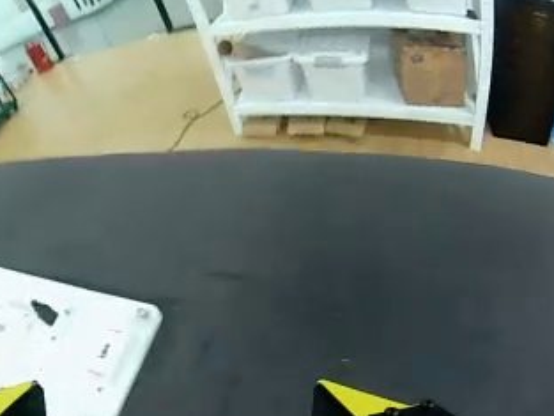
**Point (310, 41) — depth?**
1.41 m

**How far is point (324, 390) to point (41, 11)?**
3.90 m

**At what distance from the camera does point (7, 133) appear?**
2.35 m

**Is point (41, 11) less than 1.9 m out from the lens? (Y/N)**
N

**Please tell me the depth of point (153, 372) as seen from the camera.**
0.27 m

**For this image, determine the depth of point (324, 390).**
0.10 m

**How far from the camera would you say point (115, 68) is?**
2.61 m

